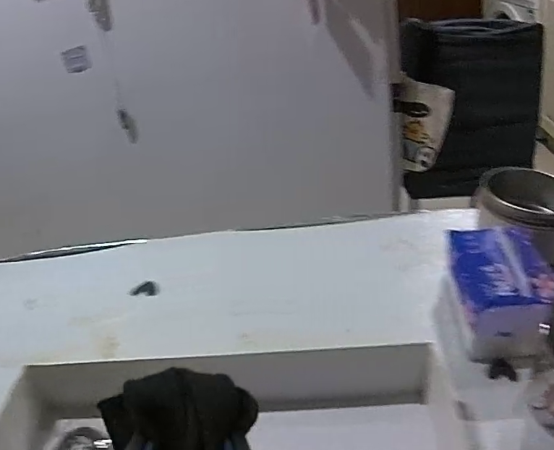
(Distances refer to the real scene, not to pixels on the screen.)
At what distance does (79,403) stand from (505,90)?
1206 mm

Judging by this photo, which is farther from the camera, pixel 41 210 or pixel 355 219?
pixel 41 210

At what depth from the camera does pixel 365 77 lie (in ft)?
3.79

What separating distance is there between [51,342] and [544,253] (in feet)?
1.63

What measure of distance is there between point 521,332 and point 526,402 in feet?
0.18

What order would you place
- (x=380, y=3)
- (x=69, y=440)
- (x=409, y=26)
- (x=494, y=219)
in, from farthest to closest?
(x=409, y=26)
(x=380, y=3)
(x=494, y=219)
(x=69, y=440)

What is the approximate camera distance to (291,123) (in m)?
1.20

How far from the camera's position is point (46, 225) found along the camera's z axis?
1.29m

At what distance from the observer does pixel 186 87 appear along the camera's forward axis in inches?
45.24

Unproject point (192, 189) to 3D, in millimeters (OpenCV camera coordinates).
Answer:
(-198, -85, 1266)

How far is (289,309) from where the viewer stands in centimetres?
49.6

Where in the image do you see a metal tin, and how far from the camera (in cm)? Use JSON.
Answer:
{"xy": [529, 213], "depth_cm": 48.1}

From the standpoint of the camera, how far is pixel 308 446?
356 mm

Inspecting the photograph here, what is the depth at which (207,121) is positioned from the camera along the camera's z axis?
1191mm

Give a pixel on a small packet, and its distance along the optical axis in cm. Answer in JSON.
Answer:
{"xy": [81, 448], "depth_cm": 35.2}

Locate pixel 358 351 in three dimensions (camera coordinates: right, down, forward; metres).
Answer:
(0.060, 0.089, 0.375)

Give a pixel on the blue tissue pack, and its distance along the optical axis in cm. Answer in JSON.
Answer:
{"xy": [504, 278], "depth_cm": 40.8}

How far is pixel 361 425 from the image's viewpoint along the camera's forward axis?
368 millimetres

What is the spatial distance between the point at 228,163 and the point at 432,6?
7.827 feet
